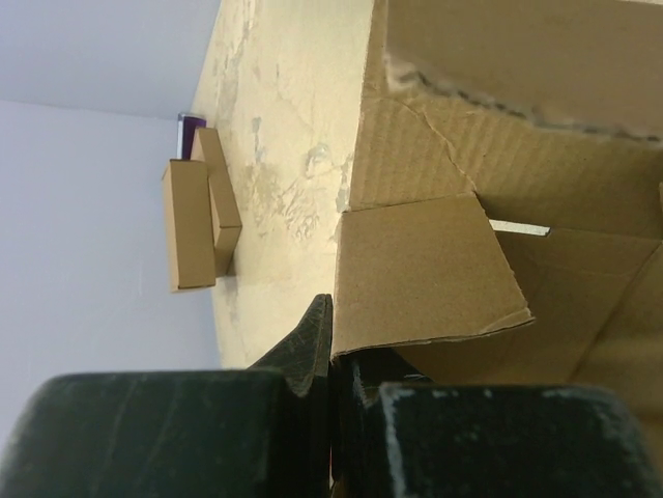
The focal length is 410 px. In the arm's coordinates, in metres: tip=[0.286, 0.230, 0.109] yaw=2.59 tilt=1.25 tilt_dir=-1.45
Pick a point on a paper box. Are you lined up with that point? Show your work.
Paper box: at (435, 271)
Going straight down, the gripper lands at: (514, 288)
Gap right in the picture: about 0.057 m, ignoring height (the point only appears left of the landing spot because of the viewpoint)
Gap up in the picture: about 0.016 m
Picture right, in the arm's axes = (cos(yaw), sin(yaw)) = (cos(2.59), sin(2.59)) = (-0.852, 0.524)
Picture up, in the arm's axes = (-sin(yaw), cos(yaw)) = (-0.524, -0.852)
Move = gap right * picture right + gap up * picture up = 0.057 * (-0.852, 0.524) + 0.016 * (-0.524, -0.852) = (-0.057, 0.016) m
New position = tip + move = (0.286, 0.230) + (-0.057, 0.016) = (0.229, 0.246) m
Length of the move = sqrt((-0.057)^2 + 0.016^2) = 0.059 m
Lined up (within 0.02 m)? 0.059 >= 0.02, so no
